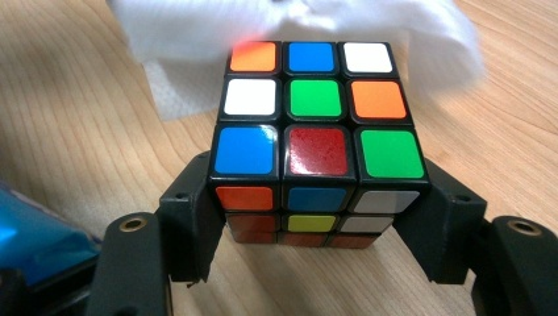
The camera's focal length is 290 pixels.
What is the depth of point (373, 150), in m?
0.07
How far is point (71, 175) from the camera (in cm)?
13.4
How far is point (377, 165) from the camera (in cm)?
6.7
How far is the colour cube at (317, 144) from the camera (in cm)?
7.3
